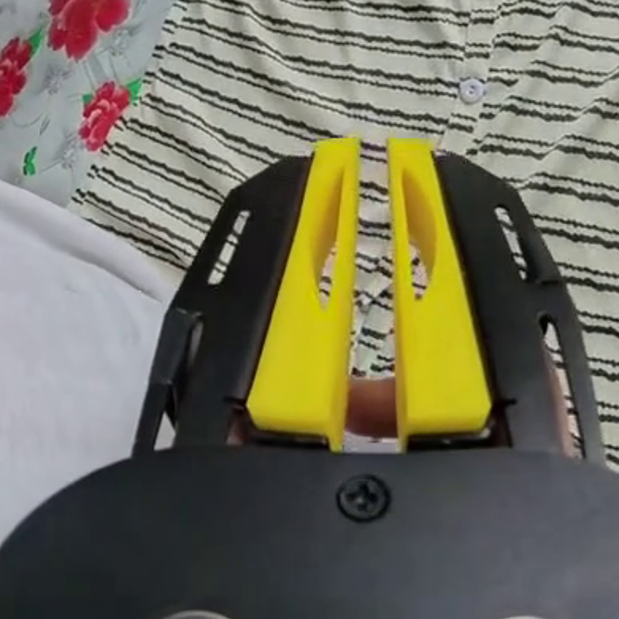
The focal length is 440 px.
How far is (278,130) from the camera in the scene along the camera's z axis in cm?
31.6

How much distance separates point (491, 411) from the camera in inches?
2.63

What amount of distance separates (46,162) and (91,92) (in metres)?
0.093

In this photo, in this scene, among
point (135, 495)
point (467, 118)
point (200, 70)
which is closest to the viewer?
point (135, 495)

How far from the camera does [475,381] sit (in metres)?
0.068

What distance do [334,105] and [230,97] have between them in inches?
3.73

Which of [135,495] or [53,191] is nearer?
[135,495]

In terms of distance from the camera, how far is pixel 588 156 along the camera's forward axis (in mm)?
233

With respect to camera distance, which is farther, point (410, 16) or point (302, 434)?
point (410, 16)

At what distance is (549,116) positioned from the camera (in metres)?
0.238

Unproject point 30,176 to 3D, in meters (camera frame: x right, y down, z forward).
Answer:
(-0.318, -0.125, 0.436)

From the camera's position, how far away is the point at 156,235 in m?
0.347

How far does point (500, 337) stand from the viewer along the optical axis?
71 mm

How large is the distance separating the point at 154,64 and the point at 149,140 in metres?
0.078

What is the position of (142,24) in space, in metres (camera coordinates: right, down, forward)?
(-0.178, -0.269, 0.363)

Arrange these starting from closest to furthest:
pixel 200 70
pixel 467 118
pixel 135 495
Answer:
1. pixel 135 495
2. pixel 467 118
3. pixel 200 70

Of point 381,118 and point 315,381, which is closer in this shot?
point 315,381

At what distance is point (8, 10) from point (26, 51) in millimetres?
125

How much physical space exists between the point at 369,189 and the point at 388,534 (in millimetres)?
268

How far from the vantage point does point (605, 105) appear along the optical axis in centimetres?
21.8

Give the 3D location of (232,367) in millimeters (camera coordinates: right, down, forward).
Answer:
(-12, 10, 74)

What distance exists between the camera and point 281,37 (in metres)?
0.305

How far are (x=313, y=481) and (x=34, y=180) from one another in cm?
50.8
